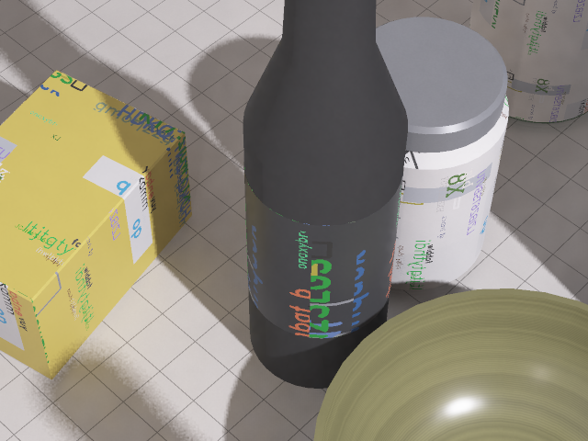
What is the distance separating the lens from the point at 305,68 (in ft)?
1.467

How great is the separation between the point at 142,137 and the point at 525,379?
19.4cm

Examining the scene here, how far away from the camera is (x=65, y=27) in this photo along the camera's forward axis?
71.3 cm

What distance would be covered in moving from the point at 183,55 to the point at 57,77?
10.8cm

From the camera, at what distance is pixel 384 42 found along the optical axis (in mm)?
553

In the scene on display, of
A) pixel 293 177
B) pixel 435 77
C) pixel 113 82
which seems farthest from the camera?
pixel 113 82

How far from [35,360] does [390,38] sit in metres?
0.203

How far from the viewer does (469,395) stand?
1.846 feet

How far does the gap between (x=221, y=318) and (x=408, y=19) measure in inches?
6.13

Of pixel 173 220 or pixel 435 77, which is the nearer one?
pixel 435 77

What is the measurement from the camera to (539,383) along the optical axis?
561mm

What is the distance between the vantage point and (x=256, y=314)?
56.2cm

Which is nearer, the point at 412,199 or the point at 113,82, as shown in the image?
the point at 412,199

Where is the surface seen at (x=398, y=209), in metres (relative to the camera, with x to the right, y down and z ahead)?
(0.040, -0.004, 0.515)

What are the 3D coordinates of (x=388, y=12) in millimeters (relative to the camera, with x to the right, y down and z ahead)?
(51, -112, 722)

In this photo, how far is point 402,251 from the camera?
58.1 cm

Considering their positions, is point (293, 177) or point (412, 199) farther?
point (412, 199)

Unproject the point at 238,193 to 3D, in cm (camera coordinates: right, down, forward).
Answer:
(-2.7, -1.3, 64.5)

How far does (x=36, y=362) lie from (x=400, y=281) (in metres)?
0.163

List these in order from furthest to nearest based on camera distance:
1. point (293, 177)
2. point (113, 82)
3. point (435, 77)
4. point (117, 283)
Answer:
point (113, 82), point (117, 283), point (435, 77), point (293, 177)

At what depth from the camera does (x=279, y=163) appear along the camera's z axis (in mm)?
471

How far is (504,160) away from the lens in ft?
2.162

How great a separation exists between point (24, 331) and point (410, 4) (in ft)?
0.958
